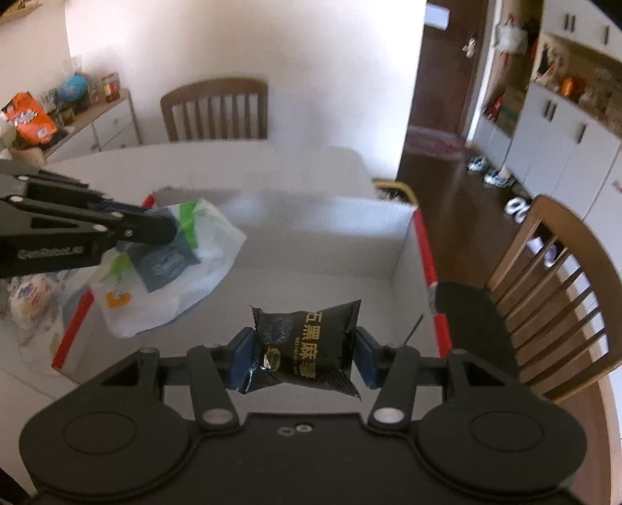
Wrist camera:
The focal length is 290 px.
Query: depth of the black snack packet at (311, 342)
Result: Roughly 128 mm
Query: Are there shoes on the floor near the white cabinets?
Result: Yes, there are shoes there.
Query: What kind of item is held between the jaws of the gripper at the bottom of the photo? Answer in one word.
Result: Packet
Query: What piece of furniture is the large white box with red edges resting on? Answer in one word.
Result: Table
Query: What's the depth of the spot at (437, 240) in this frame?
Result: Roughly 1482 mm
